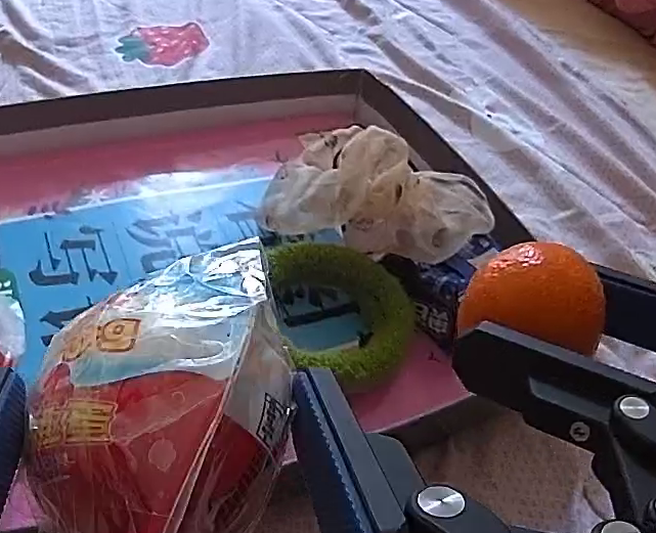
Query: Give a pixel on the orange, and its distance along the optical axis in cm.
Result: (531, 298), 15 cm
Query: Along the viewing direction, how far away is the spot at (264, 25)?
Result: 47 cm.
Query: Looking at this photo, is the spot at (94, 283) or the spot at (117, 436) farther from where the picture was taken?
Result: The spot at (94, 283).
